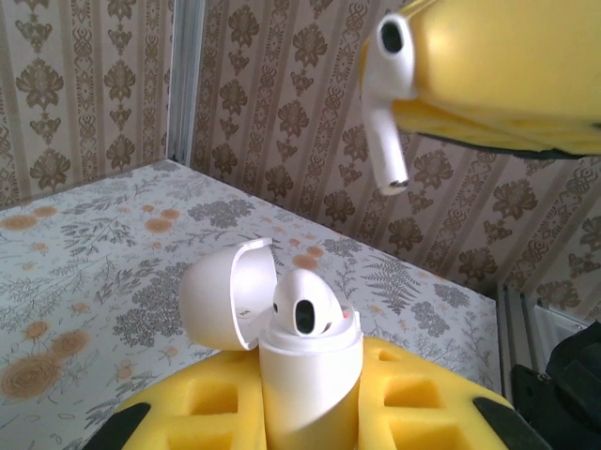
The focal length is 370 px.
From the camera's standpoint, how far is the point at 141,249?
0.515m

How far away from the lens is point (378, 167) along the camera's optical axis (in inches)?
2.88

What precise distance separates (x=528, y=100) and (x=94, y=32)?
69.5 centimetres

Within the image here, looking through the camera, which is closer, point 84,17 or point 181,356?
point 181,356

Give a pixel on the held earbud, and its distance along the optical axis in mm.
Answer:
(387, 89), 69 mm

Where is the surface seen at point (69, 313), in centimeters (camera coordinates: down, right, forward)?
(9.6, -25.6, 39.5)

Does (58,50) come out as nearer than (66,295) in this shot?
No

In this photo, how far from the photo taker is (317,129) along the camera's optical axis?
27.69 inches

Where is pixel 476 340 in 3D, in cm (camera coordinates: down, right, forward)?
(16.4, 24.5, 51.5)

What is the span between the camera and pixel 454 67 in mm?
65

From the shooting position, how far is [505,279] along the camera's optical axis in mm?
659

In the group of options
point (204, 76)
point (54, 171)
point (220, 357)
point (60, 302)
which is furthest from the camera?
point (204, 76)

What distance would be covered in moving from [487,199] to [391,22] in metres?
0.630

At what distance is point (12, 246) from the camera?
18.20 inches

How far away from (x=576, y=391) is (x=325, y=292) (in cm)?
38.0

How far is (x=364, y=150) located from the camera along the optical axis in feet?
2.229

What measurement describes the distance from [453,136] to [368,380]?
0.061 m

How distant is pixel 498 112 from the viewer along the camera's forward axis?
0.067 metres

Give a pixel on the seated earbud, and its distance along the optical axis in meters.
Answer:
[305, 311], 0.068 meters
